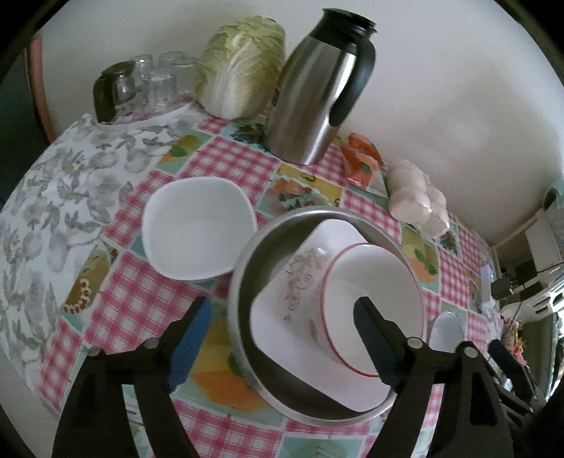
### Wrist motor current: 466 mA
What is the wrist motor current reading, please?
466 mA

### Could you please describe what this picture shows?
A robot gripper reaches over a table with a pink checked runner, where a metal basin holds white dishes near a white bowl, a steel jug and a head of cabbage.

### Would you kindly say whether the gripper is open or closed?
It is open.

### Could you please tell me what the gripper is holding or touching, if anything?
It doesn't appear to be holding anything.

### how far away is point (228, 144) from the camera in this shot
about 33.7 centimetres

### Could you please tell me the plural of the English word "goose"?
Geese

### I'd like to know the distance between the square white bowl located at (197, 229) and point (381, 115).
about 46.0 centimetres

